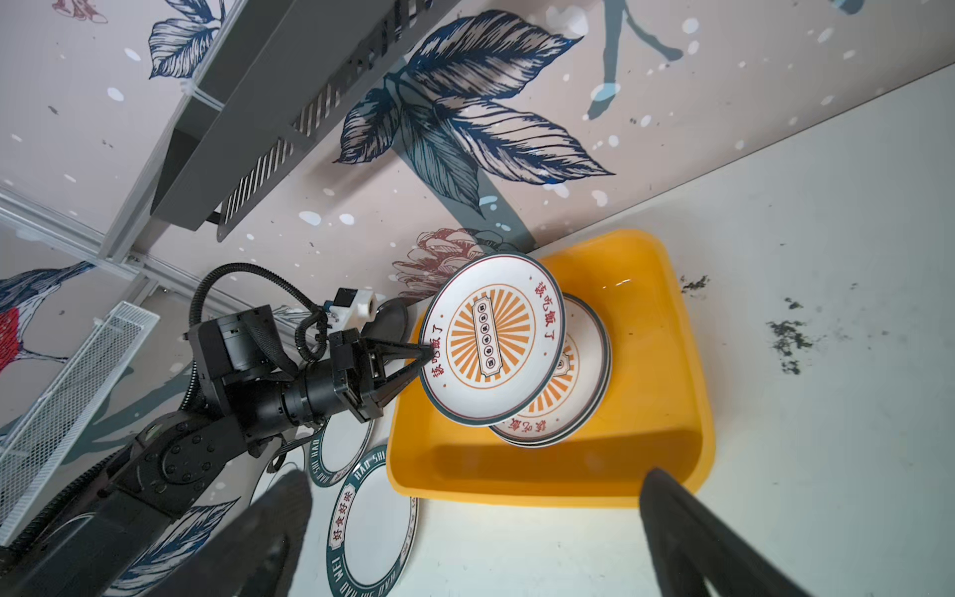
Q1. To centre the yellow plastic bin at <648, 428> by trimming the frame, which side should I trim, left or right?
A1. left

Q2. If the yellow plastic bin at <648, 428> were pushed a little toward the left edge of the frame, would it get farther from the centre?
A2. no

